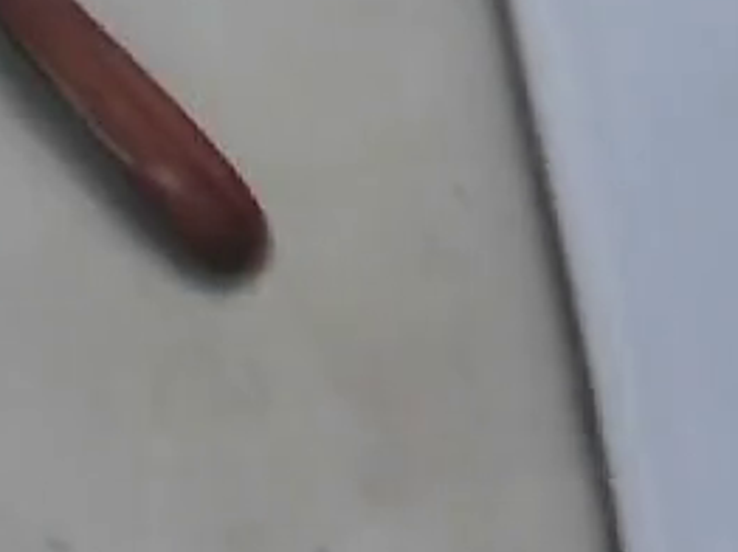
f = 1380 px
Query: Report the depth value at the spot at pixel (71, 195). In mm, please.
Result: 227 millimetres
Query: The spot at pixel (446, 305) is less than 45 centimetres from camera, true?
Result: yes
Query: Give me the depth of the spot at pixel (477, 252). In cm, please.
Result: 23.7 centimetres
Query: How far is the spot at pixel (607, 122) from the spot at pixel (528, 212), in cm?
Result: 2.0 centimetres
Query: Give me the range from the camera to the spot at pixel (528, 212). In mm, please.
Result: 239 millimetres
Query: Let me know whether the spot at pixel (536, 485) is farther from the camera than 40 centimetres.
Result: no
